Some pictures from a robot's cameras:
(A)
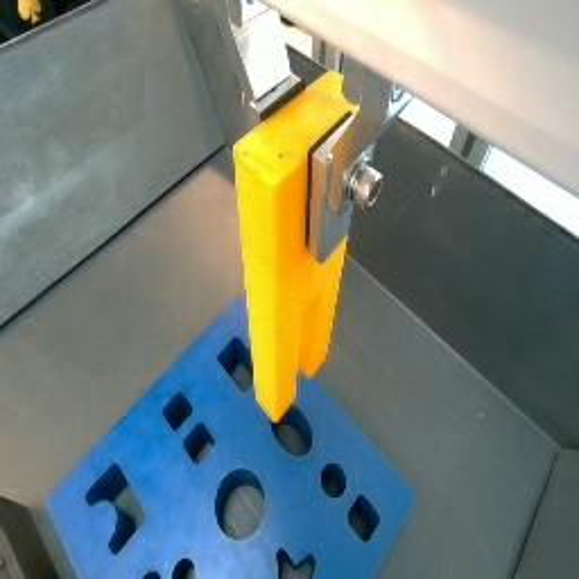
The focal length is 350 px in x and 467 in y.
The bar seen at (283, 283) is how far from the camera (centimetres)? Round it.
15 cm
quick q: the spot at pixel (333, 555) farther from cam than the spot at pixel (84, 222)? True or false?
False
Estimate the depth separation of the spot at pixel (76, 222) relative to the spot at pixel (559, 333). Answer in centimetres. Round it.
13 cm
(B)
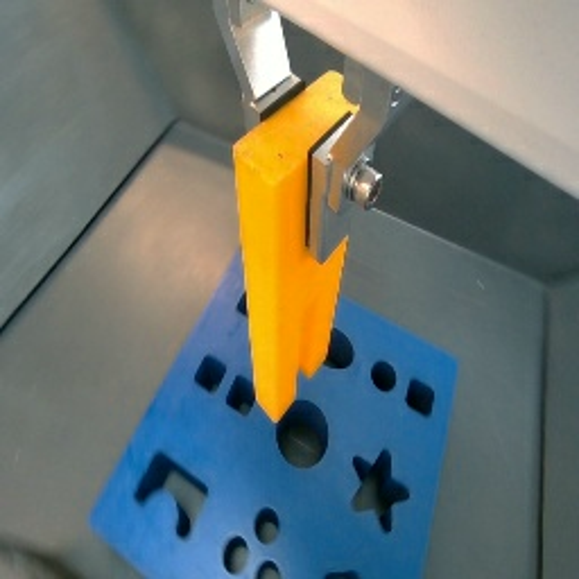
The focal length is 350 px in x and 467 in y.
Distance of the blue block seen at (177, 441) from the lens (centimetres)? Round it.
28 cm
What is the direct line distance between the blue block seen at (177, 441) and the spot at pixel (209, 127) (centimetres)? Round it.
36 cm
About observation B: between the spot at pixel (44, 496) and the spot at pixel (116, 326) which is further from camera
The spot at pixel (116, 326)
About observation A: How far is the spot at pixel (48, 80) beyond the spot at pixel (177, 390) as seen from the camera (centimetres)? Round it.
10 cm
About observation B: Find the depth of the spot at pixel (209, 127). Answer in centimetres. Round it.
52 cm
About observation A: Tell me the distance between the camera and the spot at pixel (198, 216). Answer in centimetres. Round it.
51 cm
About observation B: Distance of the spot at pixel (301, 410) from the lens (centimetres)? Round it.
31 cm
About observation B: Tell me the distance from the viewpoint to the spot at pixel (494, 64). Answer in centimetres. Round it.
6 cm
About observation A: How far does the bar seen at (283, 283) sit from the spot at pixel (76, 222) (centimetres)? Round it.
42 cm
